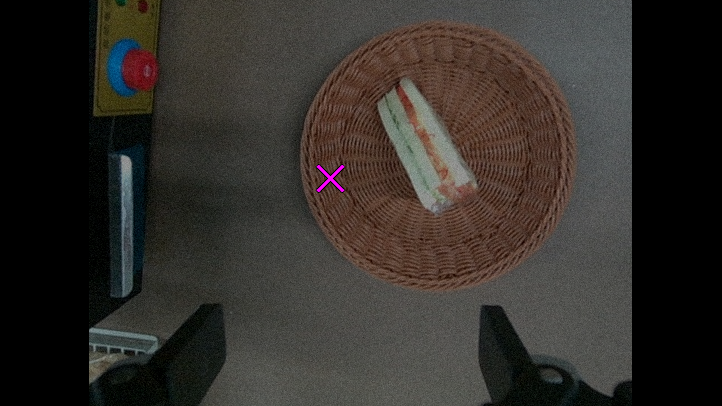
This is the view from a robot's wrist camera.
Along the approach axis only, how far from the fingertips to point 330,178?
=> 13.6 inches
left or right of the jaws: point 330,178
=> left
